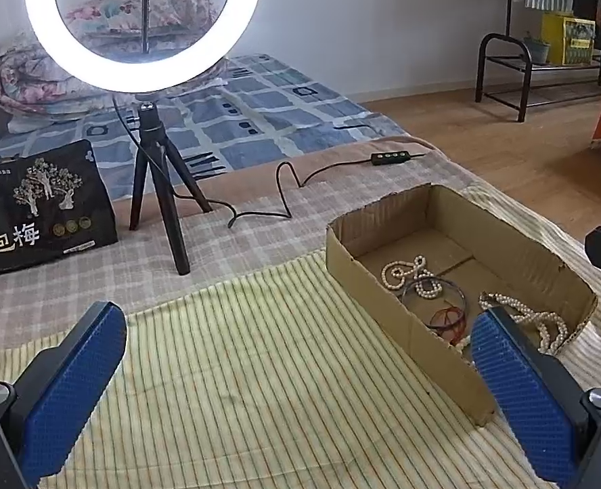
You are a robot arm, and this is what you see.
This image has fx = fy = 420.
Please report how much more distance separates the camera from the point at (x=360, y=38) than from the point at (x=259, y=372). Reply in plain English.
My estimate is 54.1in.
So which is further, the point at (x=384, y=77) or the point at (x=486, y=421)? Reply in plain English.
The point at (x=384, y=77) is more distant.
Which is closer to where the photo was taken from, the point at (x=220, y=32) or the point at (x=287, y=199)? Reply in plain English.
The point at (x=220, y=32) is nearer the lens.
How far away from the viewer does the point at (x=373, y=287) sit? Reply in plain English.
14.9in, roughly.
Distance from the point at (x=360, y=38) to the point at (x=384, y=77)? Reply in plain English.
About 9.8in.
